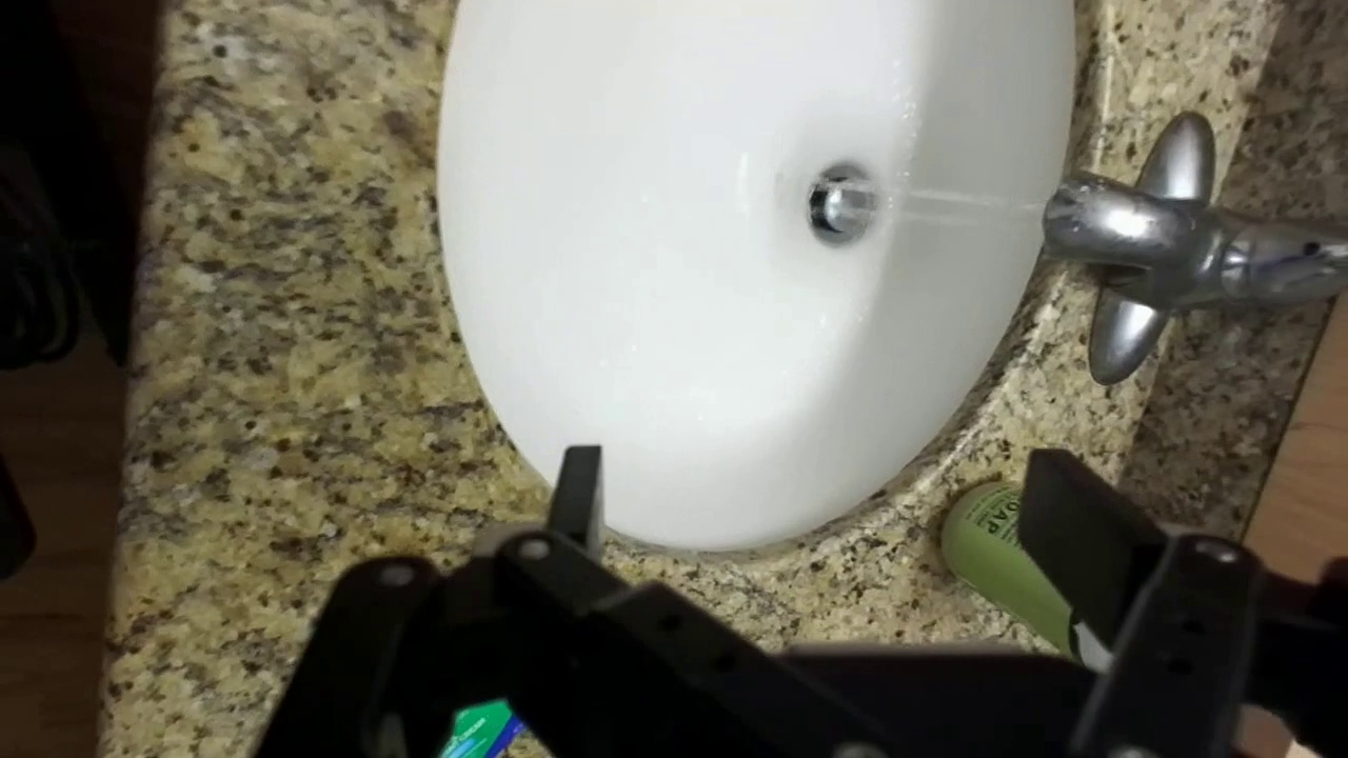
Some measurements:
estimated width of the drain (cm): 5.6
